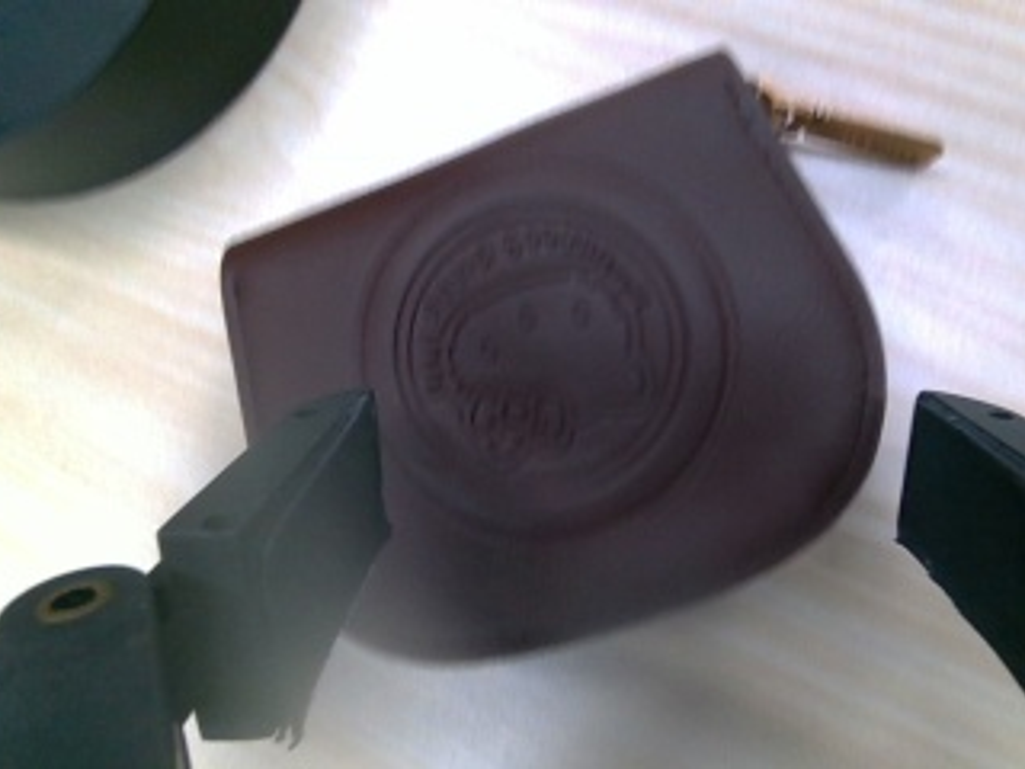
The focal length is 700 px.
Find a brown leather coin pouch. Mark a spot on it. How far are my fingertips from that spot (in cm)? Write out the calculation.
Where the fingertips would meet: pixel (633, 424), depth ≈ 11.2 cm
Brown leather coin pouch: pixel (587, 299), depth ≈ 11.4 cm
Forward = object depth - fingertip depth = 11.4 - 11.2 = 0.2 cm
Right of the fingertips ≈ -0.7 cm
Down from the fingertips ≈ -2.0 cm
Straight-line distance = sqrt(forward^2 + right^2 + down^2) = sqrt(0.2^2 + (-0.7)^2 + (-2.0)^2) = 2.1 cm
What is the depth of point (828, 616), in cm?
13.5
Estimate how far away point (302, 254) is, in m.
0.122
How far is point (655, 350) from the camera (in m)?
0.113
